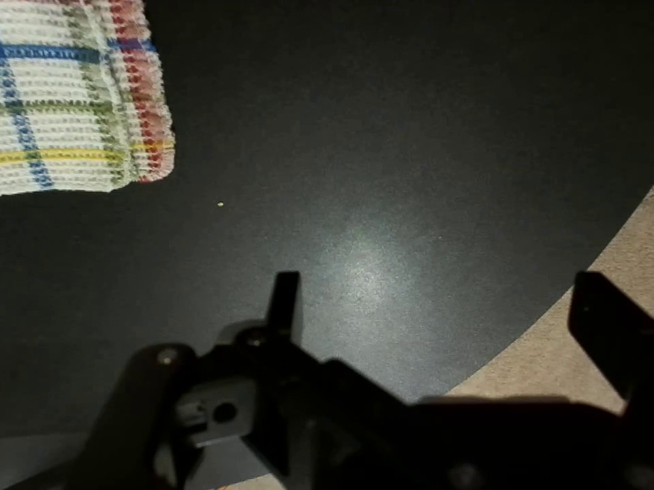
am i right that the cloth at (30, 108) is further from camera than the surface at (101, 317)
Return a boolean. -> False
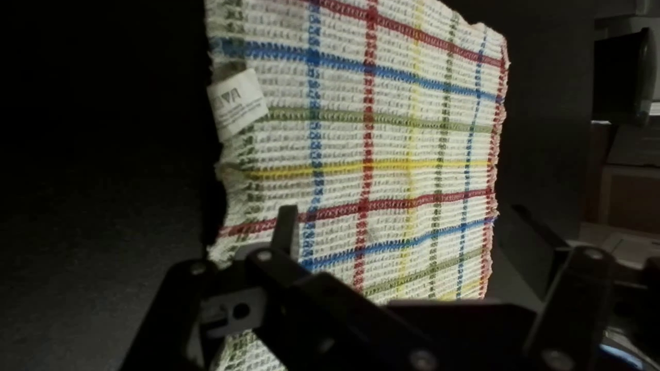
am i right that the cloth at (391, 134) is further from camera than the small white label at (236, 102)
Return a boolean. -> True
